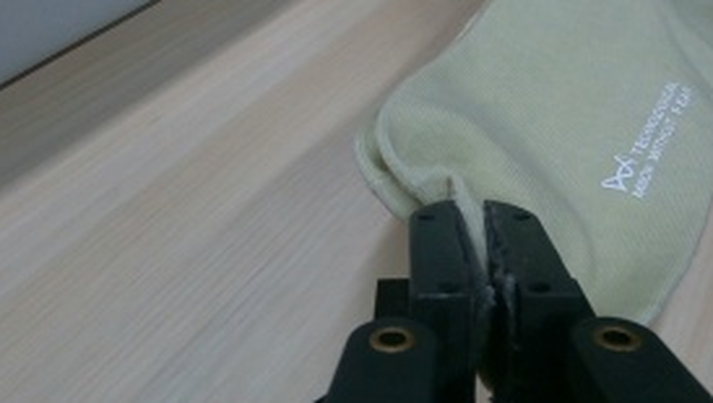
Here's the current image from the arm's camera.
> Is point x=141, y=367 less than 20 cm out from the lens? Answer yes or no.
yes
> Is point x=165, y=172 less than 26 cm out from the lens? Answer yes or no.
yes
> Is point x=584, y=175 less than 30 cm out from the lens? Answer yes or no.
yes
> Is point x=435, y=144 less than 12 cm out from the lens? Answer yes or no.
no
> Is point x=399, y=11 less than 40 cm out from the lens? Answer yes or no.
yes
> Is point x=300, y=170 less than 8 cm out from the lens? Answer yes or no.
no
